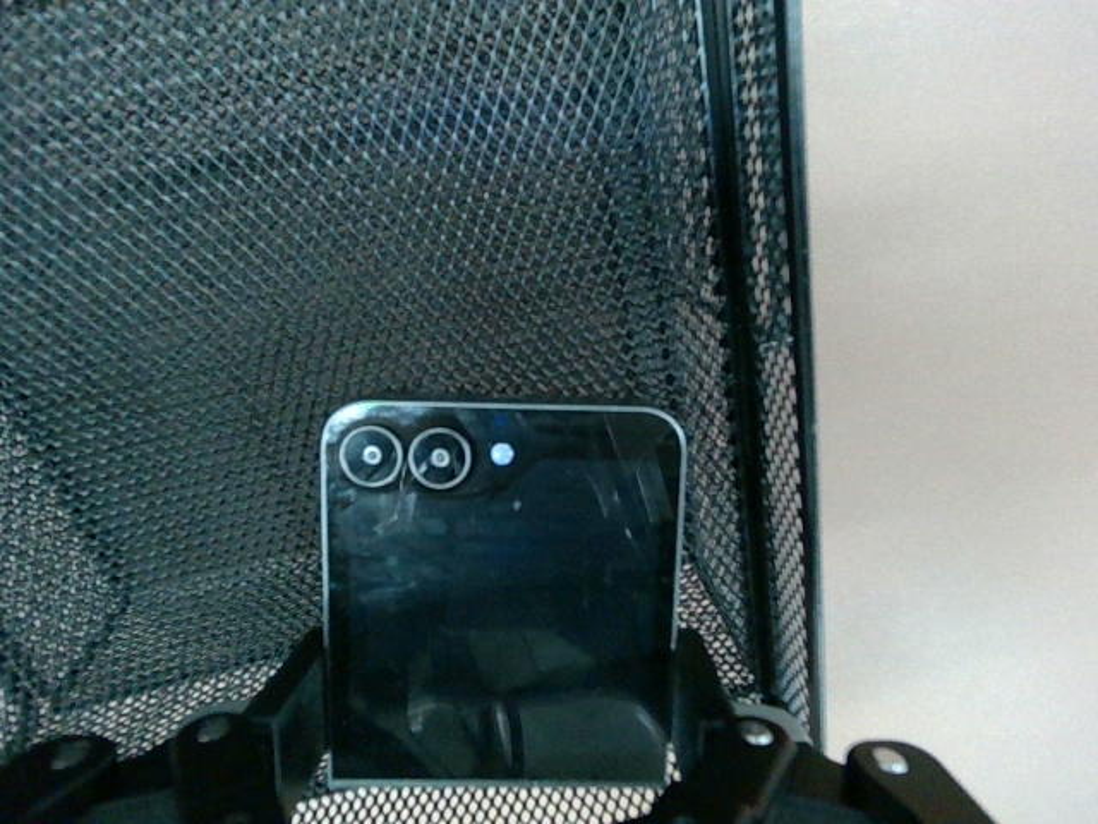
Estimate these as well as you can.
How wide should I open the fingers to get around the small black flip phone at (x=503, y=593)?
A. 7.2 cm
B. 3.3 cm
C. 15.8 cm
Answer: A
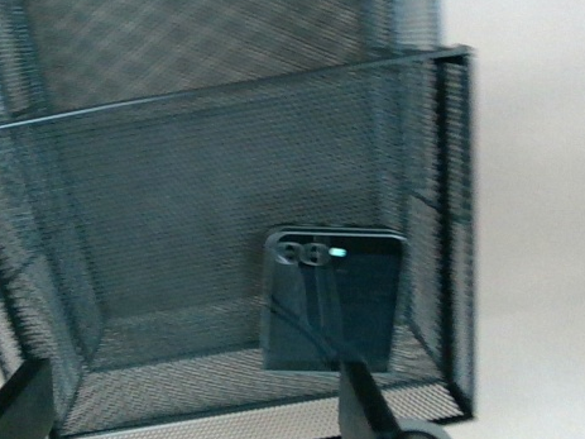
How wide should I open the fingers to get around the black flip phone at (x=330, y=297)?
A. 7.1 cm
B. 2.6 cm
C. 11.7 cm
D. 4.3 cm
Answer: A
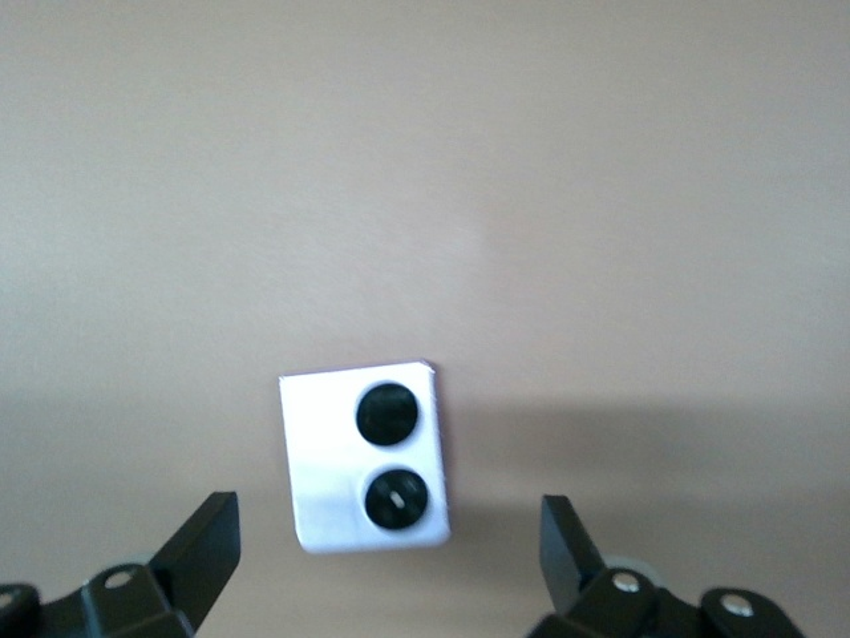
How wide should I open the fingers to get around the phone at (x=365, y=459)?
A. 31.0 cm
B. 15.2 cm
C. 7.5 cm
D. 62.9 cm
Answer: C
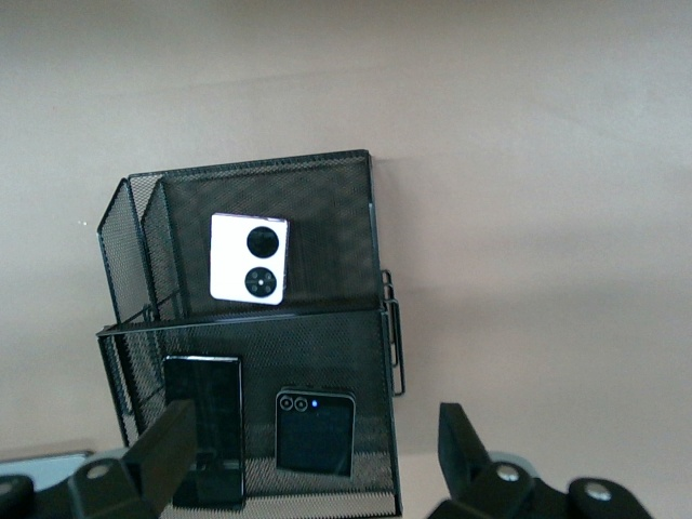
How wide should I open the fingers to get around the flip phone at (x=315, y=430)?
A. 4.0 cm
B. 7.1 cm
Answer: B
